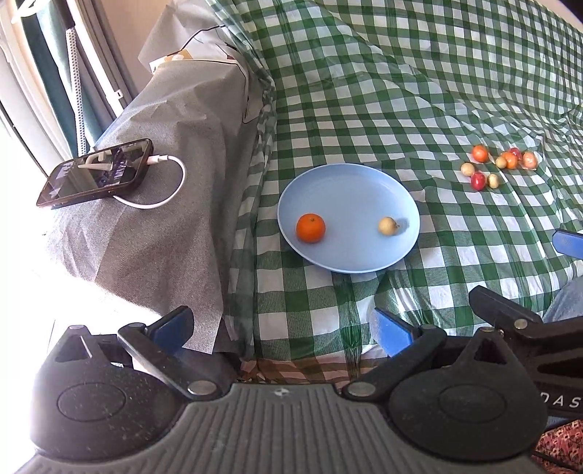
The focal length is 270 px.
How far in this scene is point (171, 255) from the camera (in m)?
0.24

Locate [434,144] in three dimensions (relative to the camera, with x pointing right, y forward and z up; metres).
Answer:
(0.302, 0.458, 0.198)

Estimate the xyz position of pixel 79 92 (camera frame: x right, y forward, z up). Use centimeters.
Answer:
(-51.0, 44.9, 37.8)

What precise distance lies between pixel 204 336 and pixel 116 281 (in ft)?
0.33

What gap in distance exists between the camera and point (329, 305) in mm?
304

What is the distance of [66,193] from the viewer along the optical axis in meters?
0.22

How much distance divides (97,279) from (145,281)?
0.147 ft

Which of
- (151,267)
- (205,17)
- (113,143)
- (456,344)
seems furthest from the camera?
(205,17)

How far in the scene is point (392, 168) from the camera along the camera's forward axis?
42.9cm

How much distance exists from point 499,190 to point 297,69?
516 mm

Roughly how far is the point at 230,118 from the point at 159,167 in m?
0.21

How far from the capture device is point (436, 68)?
506 mm

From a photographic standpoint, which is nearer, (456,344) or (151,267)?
(456,344)

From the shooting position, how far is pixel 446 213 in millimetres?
361

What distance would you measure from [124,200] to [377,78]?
57.3 centimetres

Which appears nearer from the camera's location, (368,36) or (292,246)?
(292,246)

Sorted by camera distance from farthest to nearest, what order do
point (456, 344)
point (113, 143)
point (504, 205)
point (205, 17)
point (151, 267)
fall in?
point (205, 17) → point (504, 205) → point (113, 143) → point (151, 267) → point (456, 344)

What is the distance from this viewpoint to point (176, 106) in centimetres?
33.0

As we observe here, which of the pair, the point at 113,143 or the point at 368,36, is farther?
the point at 368,36

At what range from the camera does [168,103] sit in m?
0.33

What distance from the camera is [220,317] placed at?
0.865ft

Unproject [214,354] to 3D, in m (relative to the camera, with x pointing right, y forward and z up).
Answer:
(-0.074, 0.267, -0.118)

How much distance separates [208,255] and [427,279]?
26.4 cm
